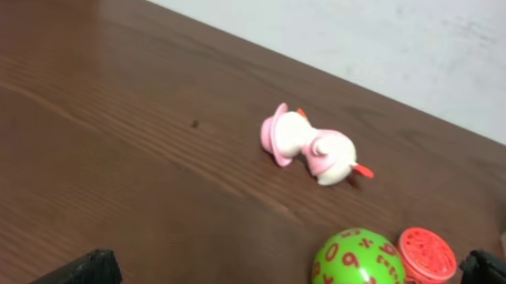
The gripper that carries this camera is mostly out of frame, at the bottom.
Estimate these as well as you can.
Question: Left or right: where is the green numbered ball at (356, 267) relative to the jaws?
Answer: Right

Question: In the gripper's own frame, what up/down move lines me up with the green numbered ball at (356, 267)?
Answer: Down: 103mm

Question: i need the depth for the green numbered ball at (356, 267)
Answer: 233mm

